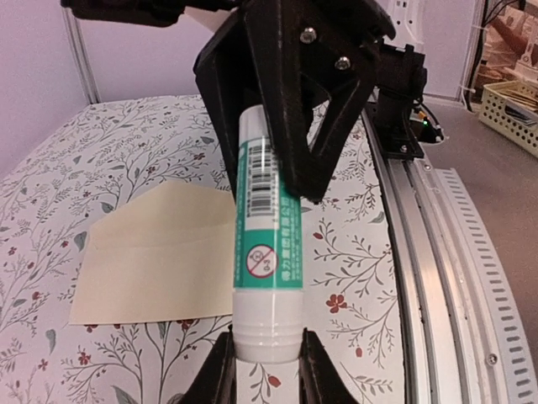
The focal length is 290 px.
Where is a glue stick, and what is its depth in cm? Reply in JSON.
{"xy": [267, 324], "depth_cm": 7.9}
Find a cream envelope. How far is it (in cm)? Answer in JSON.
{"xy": [157, 264], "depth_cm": 26.9}
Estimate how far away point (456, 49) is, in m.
0.509
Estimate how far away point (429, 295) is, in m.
0.227
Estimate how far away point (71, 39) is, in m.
0.585
